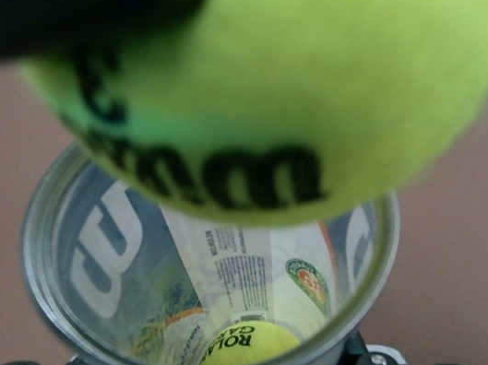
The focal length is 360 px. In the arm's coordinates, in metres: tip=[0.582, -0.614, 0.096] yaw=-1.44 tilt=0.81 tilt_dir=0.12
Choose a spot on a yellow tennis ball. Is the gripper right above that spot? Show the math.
Yellow tennis ball: at (249, 343)
Going straight down, the gripper lands at: (246, 341)
Gap right in the picture ≈ 0.001 m
Gap up in the picture ≈ -0.001 m
Picture right, in the arm's axes = (cos(yaw), sin(yaw)) = (cos(-1.44), sin(-1.44)) = (0.130, -0.991)
Picture up, in the arm's axes = (-sin(yaw), cos(yaw)) = (0.991, 0.130)
Move = gap right × picture right + gap up × picture up = 0.001 × (0.130, -0.991) + (-0.001) × (0.991, 0.130) = (-0.001, -0.001) m
Target = tip + move = (0.582, -0.614) + (-0.001, -0.001) = (0.581, -0.615) m
Distance to move = √((-0.001)² + (-0.001)²) = 0.001 m
Lined up (within 0.02 m)? 0.001 < 0.02, so yes
